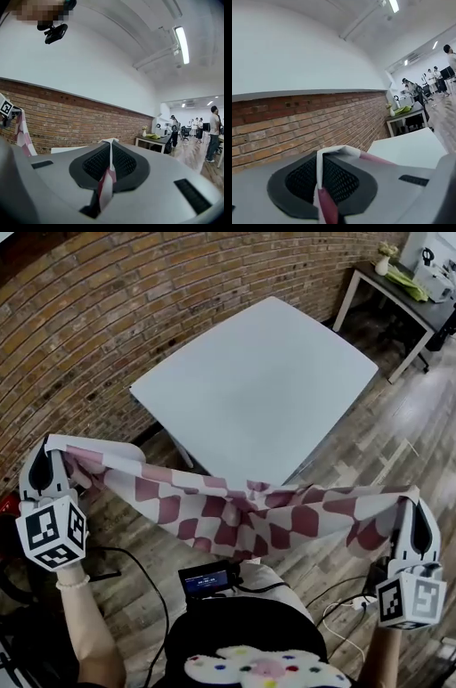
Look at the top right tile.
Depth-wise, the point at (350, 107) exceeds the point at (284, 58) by 0.675 m.
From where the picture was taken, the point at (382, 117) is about 2.017 m away.
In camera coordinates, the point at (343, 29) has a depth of 1.861 m.
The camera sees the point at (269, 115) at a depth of 0.461 m.
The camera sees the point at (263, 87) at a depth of 0.372 m.
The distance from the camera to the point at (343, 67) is 1.163 m.
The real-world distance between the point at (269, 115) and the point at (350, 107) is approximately 0.941 m.
